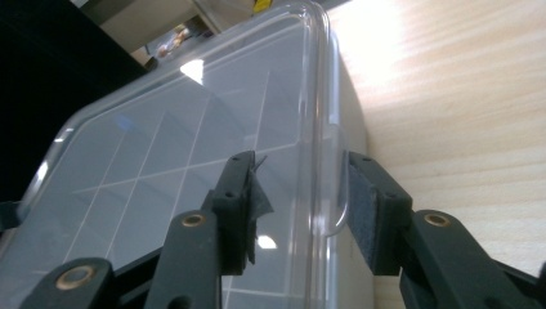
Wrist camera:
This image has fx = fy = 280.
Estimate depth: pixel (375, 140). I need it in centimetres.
20.8
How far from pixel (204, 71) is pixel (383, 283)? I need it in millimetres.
193
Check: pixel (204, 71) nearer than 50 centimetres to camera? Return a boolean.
True
